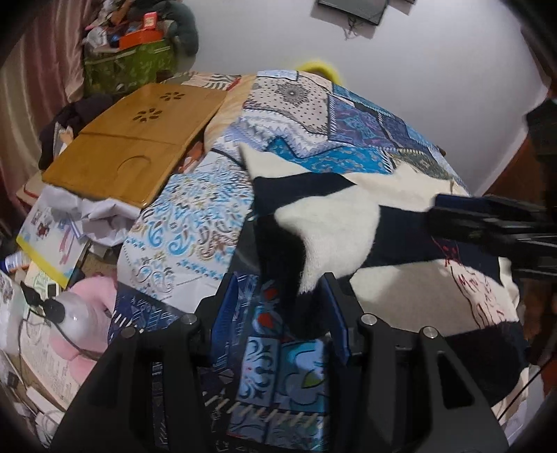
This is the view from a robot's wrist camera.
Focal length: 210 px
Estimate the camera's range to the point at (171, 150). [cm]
About 35.4 cm.
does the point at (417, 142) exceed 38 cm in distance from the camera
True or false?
True.
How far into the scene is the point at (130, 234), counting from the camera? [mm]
I'd estimate 187 mm.
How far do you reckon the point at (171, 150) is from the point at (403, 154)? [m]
The distance is about 0.527 m.
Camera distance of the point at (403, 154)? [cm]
Its depth is about 45.1 cm.
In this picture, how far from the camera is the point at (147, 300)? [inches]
Close to 6.4 in.
